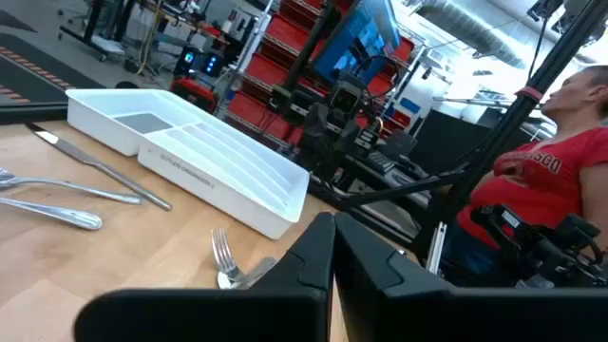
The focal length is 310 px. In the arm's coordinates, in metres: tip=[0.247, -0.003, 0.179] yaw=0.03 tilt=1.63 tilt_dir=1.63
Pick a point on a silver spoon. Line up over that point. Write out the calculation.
Silver spoon: pixel (81, 218)
Going straight down, the gripper lands: below the picture
Offset right in the picture ≈ -0.165 m
Offset up in the picture ≈ 0.174 m
Picture right, in the arm's axes = (cos(yaw), sin(yaw)) = (cos(0.03), sin(0.03)) = (1.000, 0.030)
Picture up, in the arm's axes = (-sin(yaw), cos(yaw)) = (-0.030, 1.000)
Move = offset right * picture right + offset up * picture up = -0.165 * (1.000, 0.030) + 0.174 * (-0.030, 1.000) = (-0.170, 0.169) m
Target = tip + move = (0.247, -0.003) + (-0.170, 0.169) = (0.077, 0.166) m
Length of the move = sqrt((-0.170)^2 + 0.169^2) = 0.240 m
Already lined up (within 0.02 m)? 0.240 >= 0.02, so no
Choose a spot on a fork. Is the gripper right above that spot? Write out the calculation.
Fork: pixel (224, 259)
Going straight down, the gripper lands: below the picture
Offset right in the picture ≈ -0.022 m
Offset up in the picture ≈ 0.215 m
Picture right, in the arm's axes = (cos(yaw), sin(yaw)) = (cos(0.03), sin(0.03)) = (1.000, 0.030)
Picture up, in the arm's axes = (-sin(yaw), cos(yaw)) = (-0.030, 1.000)
Move = offset right * picture right + offset up * picture up = -0.022 * (1.000, 0.030) + 0.215 * (-0.030, 1.000) = (-0.028, 0.214) m
Target = tip + move = (0.247, -0.003) + (-0.028, 0.214) = (0.219, 0.211) m
Length of the move = sqrt((-0.028)^2 + 0.214^2) = 0.216 m
Lined up (within 0.02 m)? 0.216 >= 0.02, so no
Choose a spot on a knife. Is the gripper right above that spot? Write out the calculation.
Knife: pixel (64, 146)
Going straight down, the gripper lands: below the picture
Offset right in the picture ≈ -0.266 m
Offset up in the picture ≈ 0.279 m
Picture right, in the arm's axes = (cos(yaw), sin(yaw)) = (cos(0.03), sin(0.03)) = (1.000, 0.030)
Picture up, in the arm's axes = (-sin(yaw), cos(yaw)) = (-0.030, 1.000)
Move = offset right * picture right + offset up * picture up = -0.266 * (1.000, 0.030) + 0.279 * (-0.030, 1.000) = (-0.274, 0.271) m
Target = tip + move = (0.247, -0.003) + (-0.274, 0.271) = (-0.027, 0.268) m
Length of the move = sqrt((-0.274)^2 + 0.271^2) = 0.385 m
Lined up (within 0.02 m)? 0.385 >= 0.02, so no
